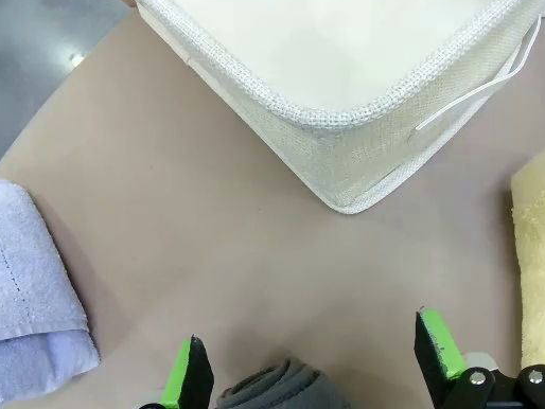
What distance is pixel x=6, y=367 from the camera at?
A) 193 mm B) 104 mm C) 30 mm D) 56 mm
A
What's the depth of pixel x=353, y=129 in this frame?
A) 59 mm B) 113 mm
B
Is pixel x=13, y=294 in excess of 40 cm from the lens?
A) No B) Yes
A
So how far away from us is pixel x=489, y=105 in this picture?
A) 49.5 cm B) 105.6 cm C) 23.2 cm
C
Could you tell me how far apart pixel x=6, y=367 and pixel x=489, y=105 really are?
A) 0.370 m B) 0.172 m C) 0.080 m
A
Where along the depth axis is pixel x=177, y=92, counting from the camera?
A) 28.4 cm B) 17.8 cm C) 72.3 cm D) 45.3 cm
A
